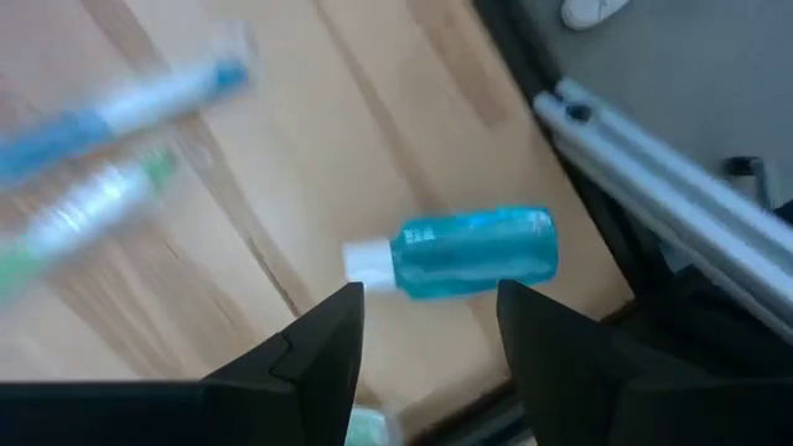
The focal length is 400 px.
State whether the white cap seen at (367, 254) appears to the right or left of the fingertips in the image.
left
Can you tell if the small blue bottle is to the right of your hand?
yes
